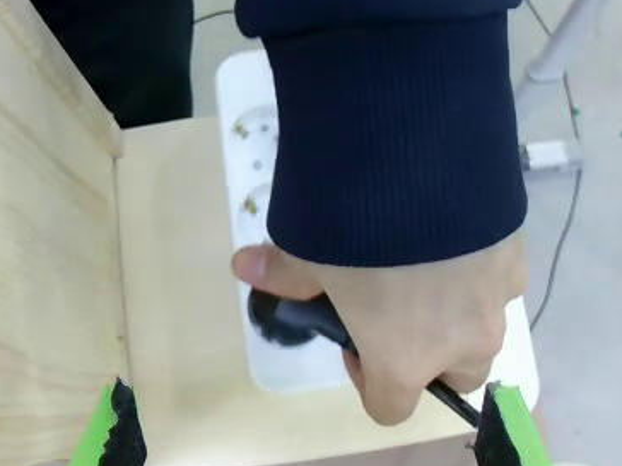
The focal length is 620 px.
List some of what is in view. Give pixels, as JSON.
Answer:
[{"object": "black plug", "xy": [286, 316]}]

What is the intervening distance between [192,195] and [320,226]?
0.575 ft

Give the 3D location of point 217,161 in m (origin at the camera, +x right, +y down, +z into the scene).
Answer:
(-0.052, -0.040, 0.341)

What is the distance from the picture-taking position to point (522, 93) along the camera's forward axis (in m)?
0.96

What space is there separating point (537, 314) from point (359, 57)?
1229 mm

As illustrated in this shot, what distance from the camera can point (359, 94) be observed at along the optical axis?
162mm

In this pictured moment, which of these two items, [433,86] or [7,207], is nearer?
[433,86]

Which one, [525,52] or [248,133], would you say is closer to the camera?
[248,133]

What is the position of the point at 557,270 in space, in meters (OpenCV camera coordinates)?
(0.546, 0.083, 1.293)

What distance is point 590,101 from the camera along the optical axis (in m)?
1.40

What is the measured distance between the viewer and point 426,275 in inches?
7.35

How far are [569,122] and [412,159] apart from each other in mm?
1375

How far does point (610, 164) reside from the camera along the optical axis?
1.35 metres

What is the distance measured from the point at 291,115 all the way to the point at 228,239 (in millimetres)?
164

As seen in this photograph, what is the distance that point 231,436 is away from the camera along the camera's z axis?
306 millimetres

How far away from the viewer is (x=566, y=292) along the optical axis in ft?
4.20

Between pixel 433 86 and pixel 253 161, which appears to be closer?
pixel 433 86

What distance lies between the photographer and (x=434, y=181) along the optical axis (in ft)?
0.55
